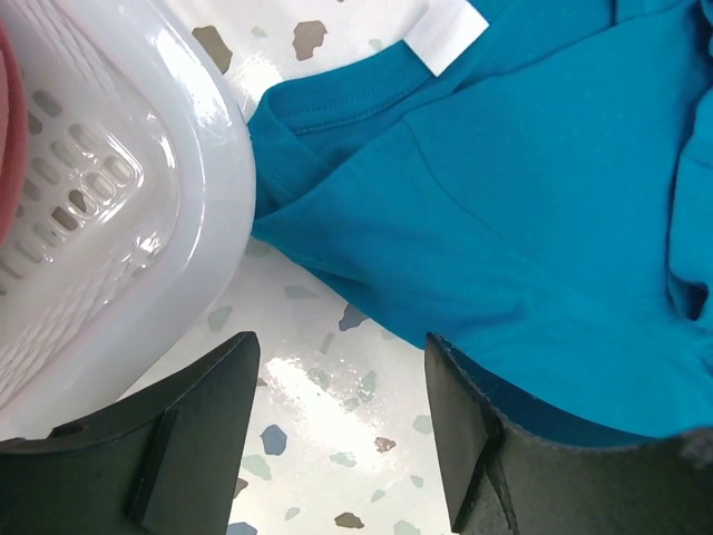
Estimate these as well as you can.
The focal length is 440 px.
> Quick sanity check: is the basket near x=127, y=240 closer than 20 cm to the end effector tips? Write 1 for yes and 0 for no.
1
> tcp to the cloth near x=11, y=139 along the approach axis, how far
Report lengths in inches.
about 2.2 in
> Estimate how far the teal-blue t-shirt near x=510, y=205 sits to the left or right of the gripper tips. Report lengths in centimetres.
7.4 cm to the right
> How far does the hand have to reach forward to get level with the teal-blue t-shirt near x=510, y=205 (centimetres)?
about 6.9 cm
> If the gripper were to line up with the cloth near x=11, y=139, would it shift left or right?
left
